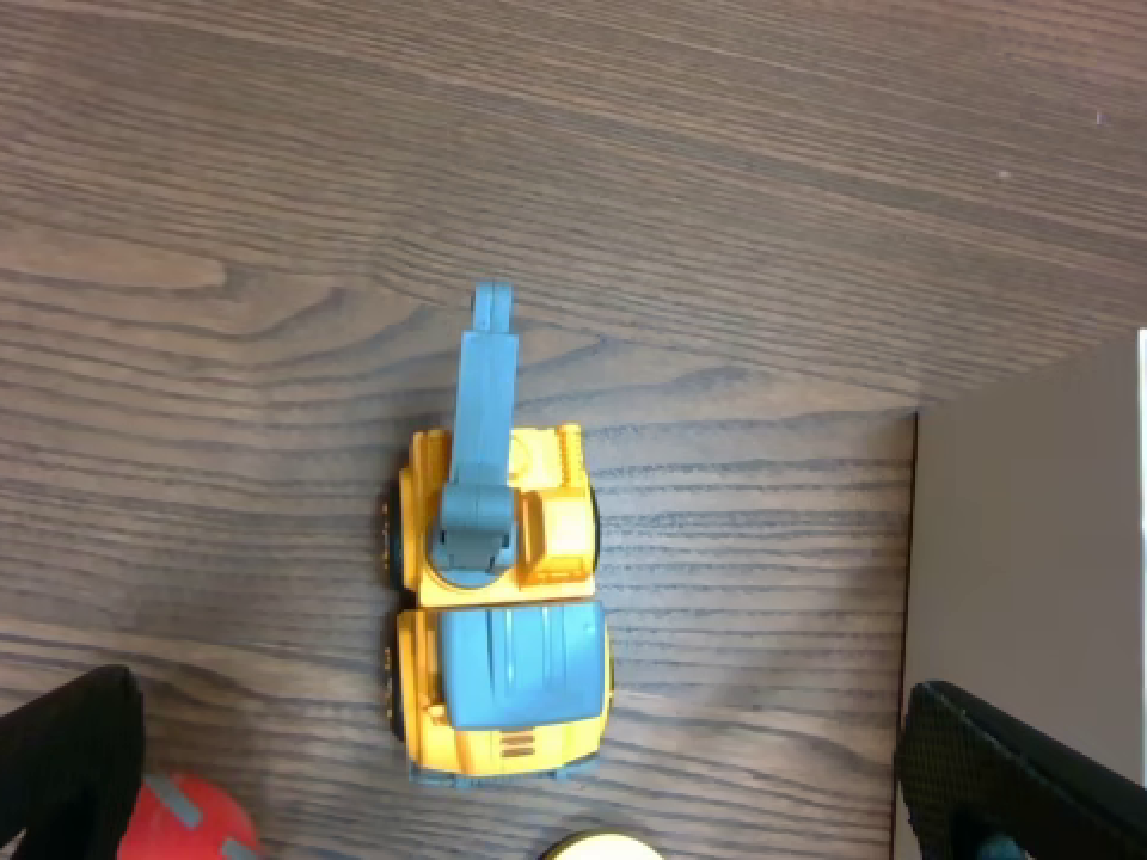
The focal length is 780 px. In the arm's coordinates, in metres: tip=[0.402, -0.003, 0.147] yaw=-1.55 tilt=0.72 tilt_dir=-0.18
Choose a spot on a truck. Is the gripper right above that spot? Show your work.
Truck: pixel (486, 574)
Going straight down, the gripper lands at: (454, 670)
Offset right in the picture: about 0.008 m
Offset up in the picture: about 0.023 m
Picture right, in the arm's axes = (cos(yaw), sin(yaw)) = (cos(-1.55), sin(-1.55)) = (0.021, -1.000)
Picture up, in the arm's axes = (-sin(yaw), cos(yaw)) = (1.000, 0.021)
Move = offset right * picture right + offset up * picture up = 0.008 * (0.021, -1.000) + 0.023 * (1.000, 0.021) = (0.023, -0.008) m
New position = tip + move = (0.402, -0.003) + (0.023, -0.008) = (0.425, -0.011) m
Length of the move = sqrt(0.023^2 + (-0.008)^2) = 0.024 m
Lined up (within 0.02 m)? 0.024 >= 0.02, so no
